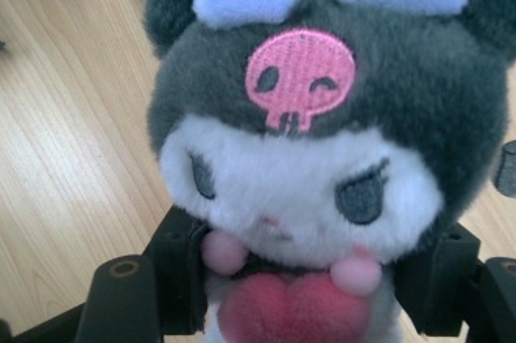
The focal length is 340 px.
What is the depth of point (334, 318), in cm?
7.1
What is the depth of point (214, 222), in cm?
7.6
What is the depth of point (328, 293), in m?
0.073
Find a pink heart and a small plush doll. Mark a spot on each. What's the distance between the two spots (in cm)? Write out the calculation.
Pink heart: pixel (292, 323), depth ≈ 7.1 cm
Small plush doll: pixel (329, 109), depth ≈ 6.0 cm
Offset across the image ≈ 4.3 cm
Depth offset = 7.1 - 6.0 = 1.1 cm
Straight-line distance = √(offset across the image² + depth offset²) = √(4.3² + 1.1²) = 4.4 cm
